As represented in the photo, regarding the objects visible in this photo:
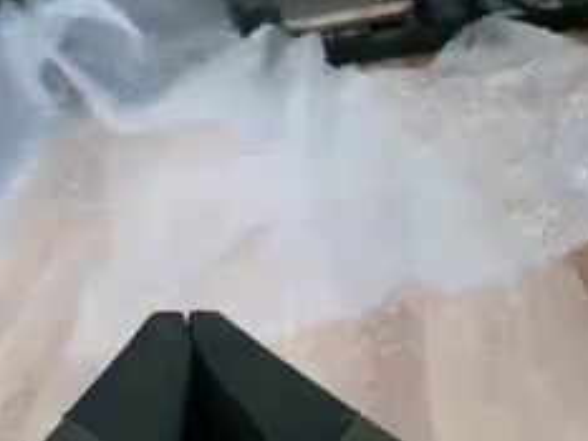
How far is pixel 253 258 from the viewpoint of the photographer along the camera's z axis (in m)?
0.461

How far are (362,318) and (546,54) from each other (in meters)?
0.307

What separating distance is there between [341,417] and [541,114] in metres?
0.495

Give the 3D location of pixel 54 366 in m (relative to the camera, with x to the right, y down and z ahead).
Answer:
(-0.119, 0.073, 0.397)

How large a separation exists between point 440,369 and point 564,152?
196 millimetres

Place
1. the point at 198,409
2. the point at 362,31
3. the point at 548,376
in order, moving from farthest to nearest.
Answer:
1. the point at 362,31
2. the point at 548,376
3. the point at 198,409

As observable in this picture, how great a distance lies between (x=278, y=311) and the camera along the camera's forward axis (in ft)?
1.354

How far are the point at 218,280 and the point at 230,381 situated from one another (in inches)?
14.39

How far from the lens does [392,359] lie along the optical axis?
14.52 inches

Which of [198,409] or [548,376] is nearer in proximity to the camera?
[198,409]

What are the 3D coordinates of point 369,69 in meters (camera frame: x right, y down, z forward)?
(0.059, -0.126, 0.707)

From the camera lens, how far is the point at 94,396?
3.02 inches

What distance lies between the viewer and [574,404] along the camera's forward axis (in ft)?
1.087

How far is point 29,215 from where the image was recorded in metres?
0.568

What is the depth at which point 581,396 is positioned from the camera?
334 millimetres

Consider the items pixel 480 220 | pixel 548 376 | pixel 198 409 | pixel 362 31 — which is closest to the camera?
pixel 198 409

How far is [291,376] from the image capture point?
0.285 ft

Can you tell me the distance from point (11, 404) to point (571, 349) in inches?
9.65

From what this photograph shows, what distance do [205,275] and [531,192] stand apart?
180mm

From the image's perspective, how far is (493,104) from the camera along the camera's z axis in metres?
0.574

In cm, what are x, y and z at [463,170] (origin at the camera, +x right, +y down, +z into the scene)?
(9.5, -3.0, 51.1)

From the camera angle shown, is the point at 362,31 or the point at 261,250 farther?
the point at 362,31

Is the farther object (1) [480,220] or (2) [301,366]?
(1) [480,220]
